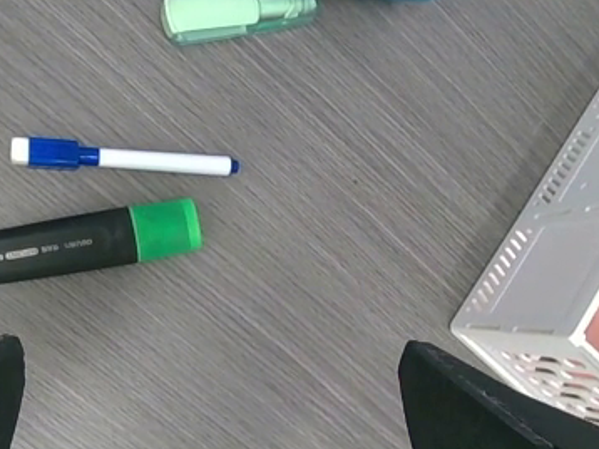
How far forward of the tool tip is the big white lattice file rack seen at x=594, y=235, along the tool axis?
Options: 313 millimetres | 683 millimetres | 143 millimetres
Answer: 143 millimetres
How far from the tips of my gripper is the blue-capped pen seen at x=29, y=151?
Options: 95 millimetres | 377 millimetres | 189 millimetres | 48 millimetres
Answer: 189 millimetres
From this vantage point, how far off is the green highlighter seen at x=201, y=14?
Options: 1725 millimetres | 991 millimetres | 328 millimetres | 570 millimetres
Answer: 328 millimetres
